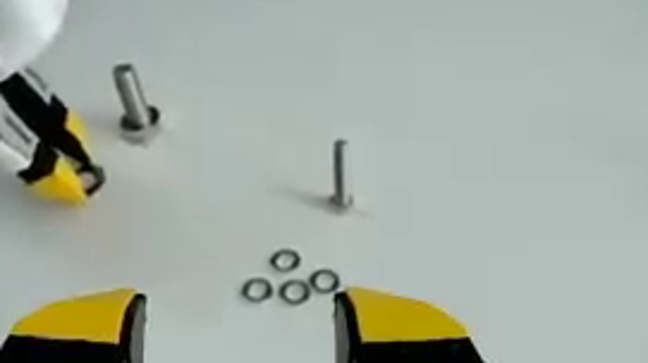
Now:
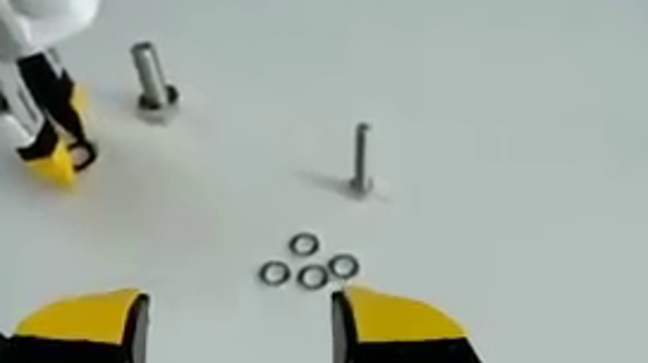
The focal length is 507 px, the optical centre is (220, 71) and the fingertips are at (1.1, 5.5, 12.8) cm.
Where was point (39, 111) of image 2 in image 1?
[32, 135]
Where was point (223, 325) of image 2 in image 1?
[210, 339]
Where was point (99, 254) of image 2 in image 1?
[86, 269]
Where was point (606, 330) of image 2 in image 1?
[592, 334]
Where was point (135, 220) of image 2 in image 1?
[120, 240]
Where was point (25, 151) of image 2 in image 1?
[24, 174]
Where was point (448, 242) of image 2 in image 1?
[429, 253]
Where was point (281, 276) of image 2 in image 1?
[263, 292]
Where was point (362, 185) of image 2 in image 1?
[341, 200]
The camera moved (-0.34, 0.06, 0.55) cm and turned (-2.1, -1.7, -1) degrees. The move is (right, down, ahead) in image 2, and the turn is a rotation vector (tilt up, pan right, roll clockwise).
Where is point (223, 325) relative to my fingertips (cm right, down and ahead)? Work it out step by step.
Match in image 1: (210, 339)
Lens distortion: too large to triangulate
Depth ≈ 26.8 cm
Right of the camera ≈ 0.2 cm
Down from the camera ≈ 14.8 cm
Offset = (right, down, depth) - fingertips = (0.2, 14.8, 26.8) - (1.1, 5.5, 12.8) = (-0.9, 9.3, 14.0) cm
Between the fingers? no
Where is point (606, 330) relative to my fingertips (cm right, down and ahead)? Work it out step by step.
Match in image 1: (592, 334)
Lens distortion: too large to triangulate
Depth ≈ 20.2 cm
Right of the camera ≈ 22.6 cm
Down from the camera ≈ 15.2 cm
Offset = (right, down, depth) - fingertips = (22.6, 15.2, 20.2) - (1.1, 5.5, 12.8) = (21.5, 9.7, 7.4) cm
Between the fingers? no
